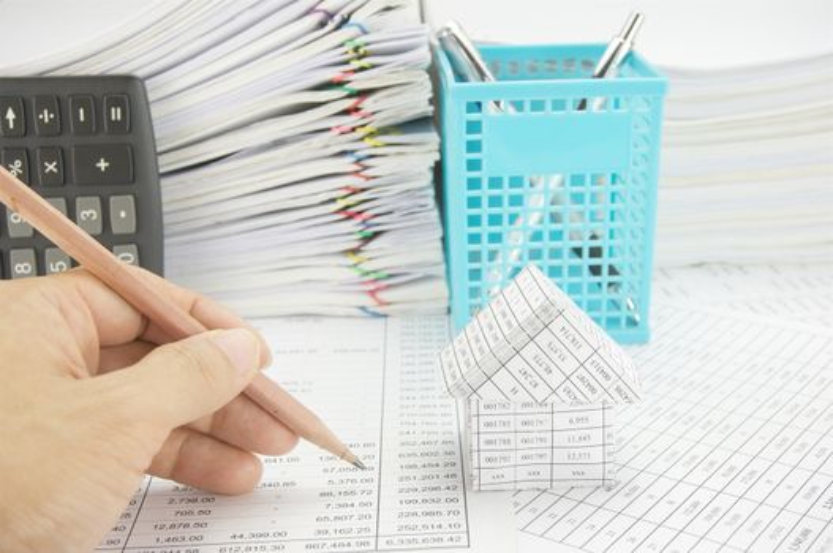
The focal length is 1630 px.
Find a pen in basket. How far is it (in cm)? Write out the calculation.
Position in the image: (544, 184)
Edges: (456, 22), (636, 323)
Apparent size = √((636 - 456)² + (323 - 22)²) = 351 px
Real size ≈ 12.8 cm
Distance = focal length · real size / apparent size = 1630 · 12.8 / 351 = 59.4 cm
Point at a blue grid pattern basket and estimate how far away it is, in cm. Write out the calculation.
Position in the image: (554, 180)
Edges: (528, 48), (617, 338)
Apparent size = √((617 - 528)² + (338 - 48)²) = 303 px
Real size ≈ 10.8 cm
Distance = focal length · real size / apparent size = 1630 · 10.8 / 303 = 58.1 cm
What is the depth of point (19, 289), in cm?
48.4
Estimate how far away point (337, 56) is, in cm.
58.4
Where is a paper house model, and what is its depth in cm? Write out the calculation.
Position in the image: (538, 389)
Edges: (517, 275), (557, 487)
Apparent size = √((557 - 517)² + (487 - 275)²) = 216 px
Real size ≈ 6.4 cm
Distance = focal length · real size / apparent size = 1630 · 6.4 / 216 = 48.3 cm
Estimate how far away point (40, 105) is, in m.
0.58
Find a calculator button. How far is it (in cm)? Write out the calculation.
Position in the image: (103, 165)
Edges: (73, 165), (131, 165)
Apparent size = 131 - 73 = 58 px
Real size ≈ 2.1 cm
Distance = focal length · real size / apparent size = 1630 · 2.1 / 58 = 59.0 cm
